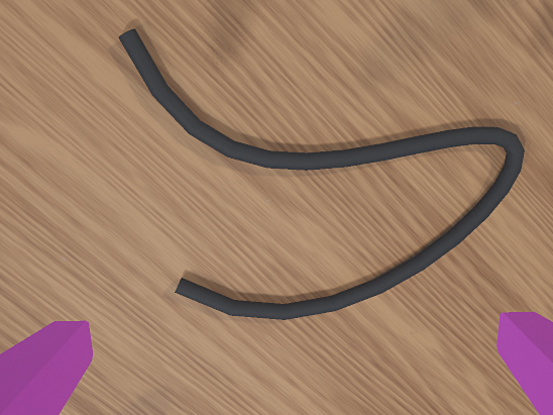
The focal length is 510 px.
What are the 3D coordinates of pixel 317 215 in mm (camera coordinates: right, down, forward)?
(15, 3, 188)

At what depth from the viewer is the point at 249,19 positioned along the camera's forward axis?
171 mm

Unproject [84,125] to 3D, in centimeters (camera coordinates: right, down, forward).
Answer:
(-6.6, -2.8, 18.0)

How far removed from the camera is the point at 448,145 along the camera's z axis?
0.580 feet

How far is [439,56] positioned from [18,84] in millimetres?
143

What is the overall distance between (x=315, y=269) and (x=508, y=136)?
8.3cm

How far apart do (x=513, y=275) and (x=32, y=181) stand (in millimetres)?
182

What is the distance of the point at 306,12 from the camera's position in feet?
0.560

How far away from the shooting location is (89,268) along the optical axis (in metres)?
0.193

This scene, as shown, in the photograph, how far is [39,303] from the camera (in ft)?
0.644

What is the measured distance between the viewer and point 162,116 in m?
0.179

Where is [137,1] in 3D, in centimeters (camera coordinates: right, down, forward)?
(-4.5, -6.7, 16.9)

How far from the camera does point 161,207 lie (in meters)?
0.187

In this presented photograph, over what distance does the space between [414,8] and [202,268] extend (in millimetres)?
118

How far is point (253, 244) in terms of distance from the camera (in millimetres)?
191

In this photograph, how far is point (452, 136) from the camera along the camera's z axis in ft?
0.575

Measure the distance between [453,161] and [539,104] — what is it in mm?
35

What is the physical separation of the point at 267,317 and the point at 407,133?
85mm
